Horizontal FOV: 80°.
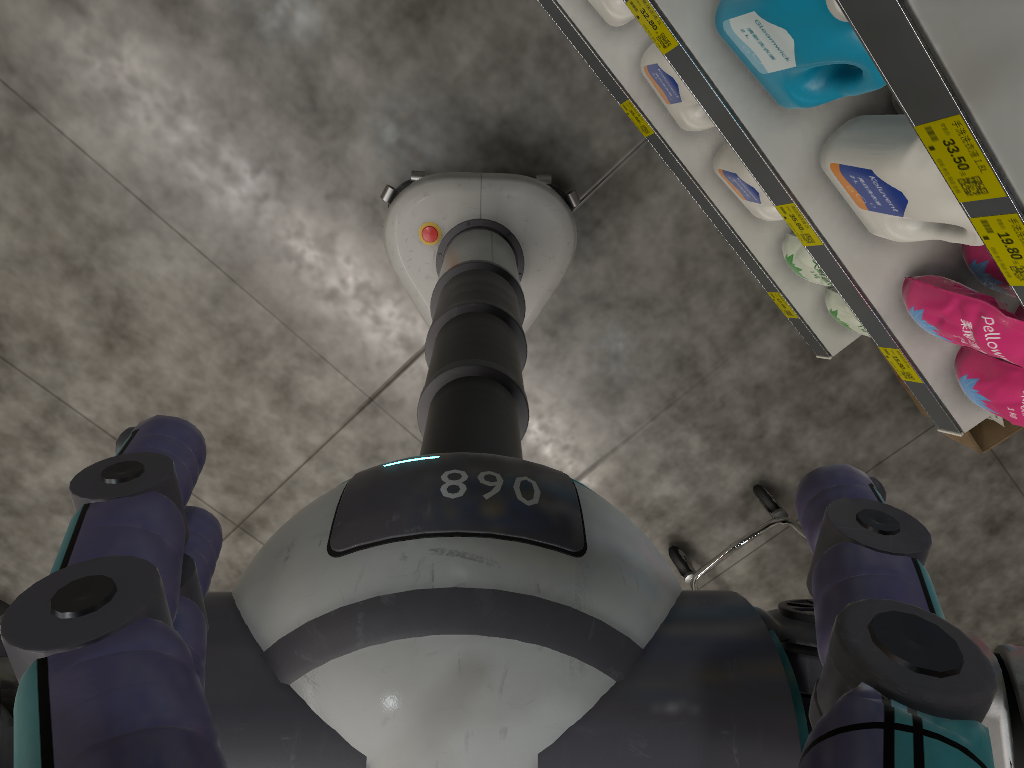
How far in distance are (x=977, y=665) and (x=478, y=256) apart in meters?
0.977

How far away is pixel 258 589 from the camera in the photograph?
26.7cm

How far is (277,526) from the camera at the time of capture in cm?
185.2

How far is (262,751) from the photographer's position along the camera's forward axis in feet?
0.757

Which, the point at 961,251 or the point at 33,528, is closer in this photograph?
the point at 961,251

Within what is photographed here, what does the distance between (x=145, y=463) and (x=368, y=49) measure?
4.986ft

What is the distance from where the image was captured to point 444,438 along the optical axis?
1.625 feet

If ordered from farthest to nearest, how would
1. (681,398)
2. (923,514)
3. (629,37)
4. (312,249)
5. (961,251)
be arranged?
(923,514)
(681,398)
(312,249)
(629,37)
(961,251)

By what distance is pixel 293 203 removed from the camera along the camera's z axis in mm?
1486

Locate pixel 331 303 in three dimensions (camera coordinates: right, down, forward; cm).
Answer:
(-46.9, -20.9, 158.7)

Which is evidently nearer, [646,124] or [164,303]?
[646,124]

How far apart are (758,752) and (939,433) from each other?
1.959 metres

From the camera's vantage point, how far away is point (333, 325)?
5.285ft

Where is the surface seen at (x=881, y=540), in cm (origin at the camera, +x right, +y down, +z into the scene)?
(4.6, 1.9, 7.6)

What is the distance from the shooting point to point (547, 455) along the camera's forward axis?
179.0 centimetres

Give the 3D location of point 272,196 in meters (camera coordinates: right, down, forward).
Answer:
(-0.579, -0.453, 1.478)

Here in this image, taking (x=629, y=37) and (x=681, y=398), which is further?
(x=681, y=398)

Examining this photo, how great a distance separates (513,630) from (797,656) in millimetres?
134

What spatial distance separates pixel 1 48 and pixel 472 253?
3.967ft

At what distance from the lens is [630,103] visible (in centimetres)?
130.3

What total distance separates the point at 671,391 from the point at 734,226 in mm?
500

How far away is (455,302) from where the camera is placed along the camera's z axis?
801mm

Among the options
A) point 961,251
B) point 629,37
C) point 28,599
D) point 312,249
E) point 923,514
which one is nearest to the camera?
point 28,599
